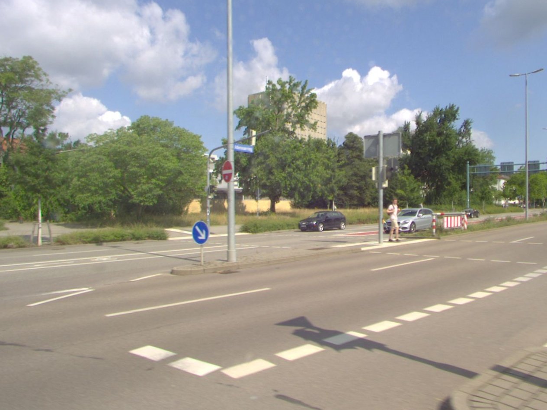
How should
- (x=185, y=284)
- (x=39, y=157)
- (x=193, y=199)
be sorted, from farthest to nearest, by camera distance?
(x=193, y=199) > (x=39, y=157) > (x=185, y=284)

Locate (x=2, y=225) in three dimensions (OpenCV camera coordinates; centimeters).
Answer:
(-1814, 136, 3046)

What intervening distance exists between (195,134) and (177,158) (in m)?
2.37

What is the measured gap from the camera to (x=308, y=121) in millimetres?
45691

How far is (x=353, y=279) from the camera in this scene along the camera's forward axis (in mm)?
9029

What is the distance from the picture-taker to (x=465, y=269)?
9701 mm

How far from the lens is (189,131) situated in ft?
115

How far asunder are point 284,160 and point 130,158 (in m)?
18.2

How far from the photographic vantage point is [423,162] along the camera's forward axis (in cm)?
7255

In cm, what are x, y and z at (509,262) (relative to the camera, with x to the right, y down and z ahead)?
(637, 148, 1093)

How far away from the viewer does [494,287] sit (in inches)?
302

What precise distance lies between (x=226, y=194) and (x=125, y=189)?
2019cm

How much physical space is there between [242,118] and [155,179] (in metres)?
19.3

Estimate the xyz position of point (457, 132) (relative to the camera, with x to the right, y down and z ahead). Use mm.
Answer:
(33087, -12519, 73763)

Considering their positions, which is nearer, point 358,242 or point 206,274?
point 206,274

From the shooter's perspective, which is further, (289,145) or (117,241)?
(289,145)

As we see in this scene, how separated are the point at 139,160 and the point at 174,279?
21.6 m

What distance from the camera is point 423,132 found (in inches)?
2936

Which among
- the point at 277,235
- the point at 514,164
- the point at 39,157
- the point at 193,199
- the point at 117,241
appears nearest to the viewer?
the point at 39,157

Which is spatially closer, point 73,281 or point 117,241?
point 73,281

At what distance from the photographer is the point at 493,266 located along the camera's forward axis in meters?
10.2

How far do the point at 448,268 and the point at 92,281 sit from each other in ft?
27.4

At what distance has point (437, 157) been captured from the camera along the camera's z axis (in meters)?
71.9
